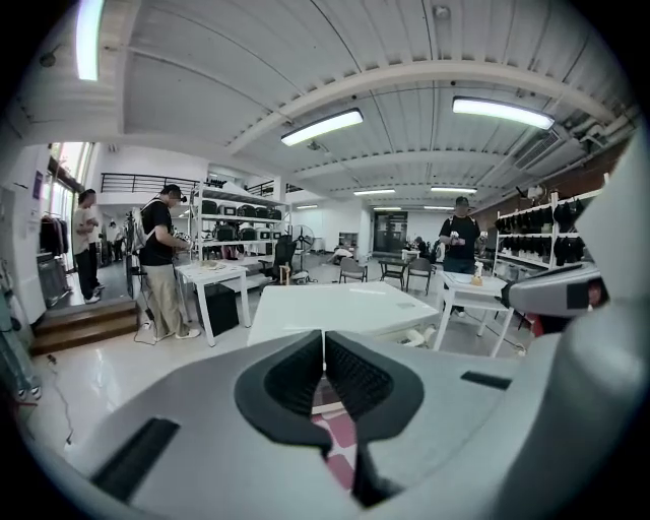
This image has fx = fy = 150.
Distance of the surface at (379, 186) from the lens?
It's about 444.1 centimetres away.
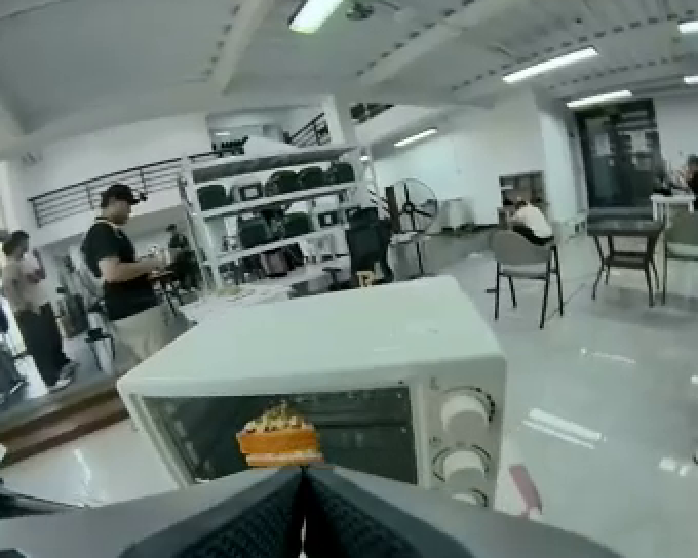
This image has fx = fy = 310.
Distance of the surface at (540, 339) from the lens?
It's about 214.7 centimetres away.
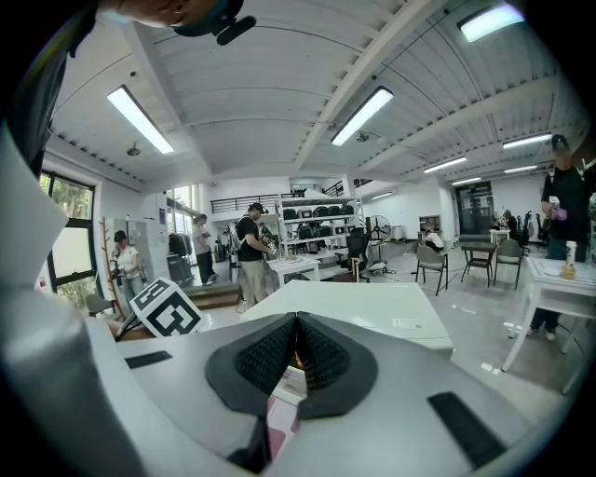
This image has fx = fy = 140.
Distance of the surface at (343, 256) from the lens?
It's about 273.2 centimetres away.
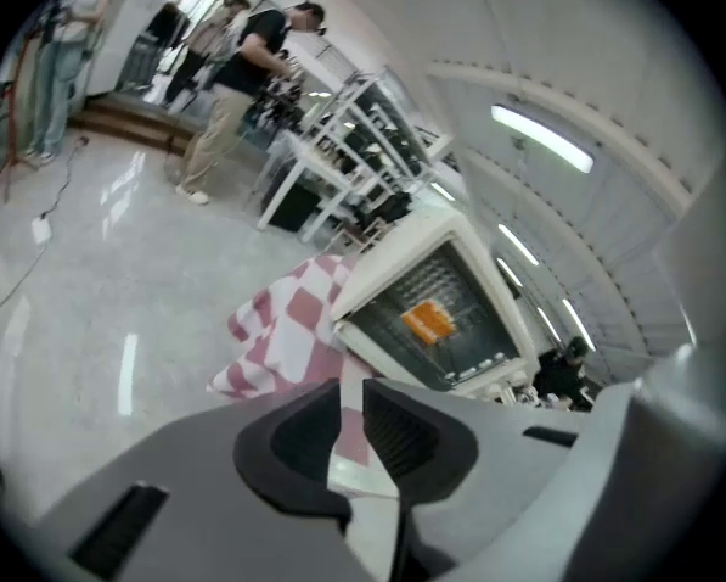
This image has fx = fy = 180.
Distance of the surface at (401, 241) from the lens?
It's about 29.1 centimetres away.
